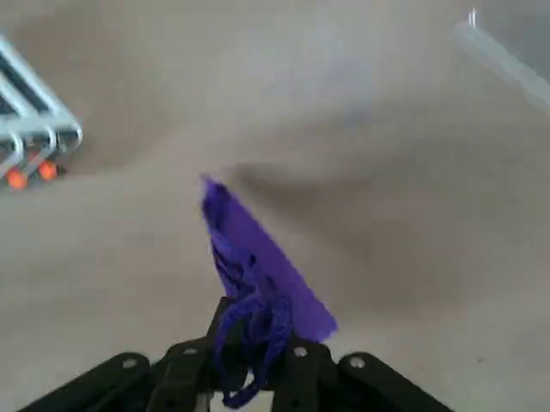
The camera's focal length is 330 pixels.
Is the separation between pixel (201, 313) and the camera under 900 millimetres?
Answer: Yes
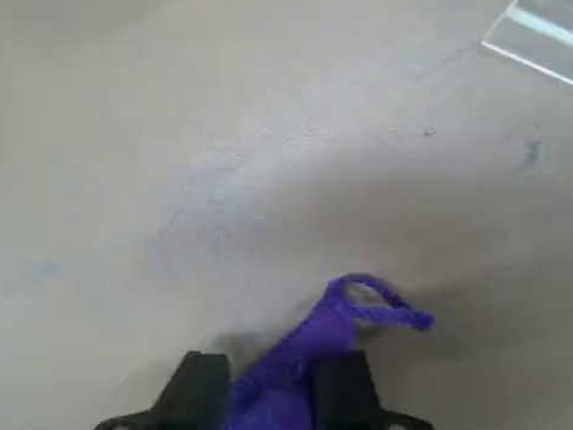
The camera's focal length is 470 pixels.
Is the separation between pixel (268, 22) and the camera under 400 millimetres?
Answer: Yes
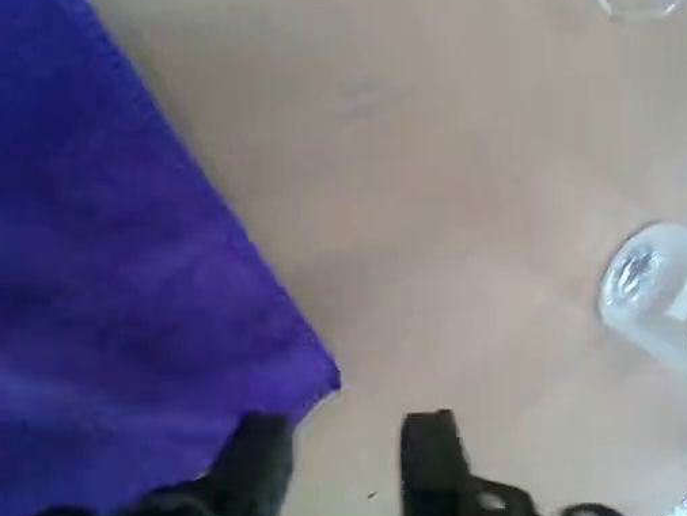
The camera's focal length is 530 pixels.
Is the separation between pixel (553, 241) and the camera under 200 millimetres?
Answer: No
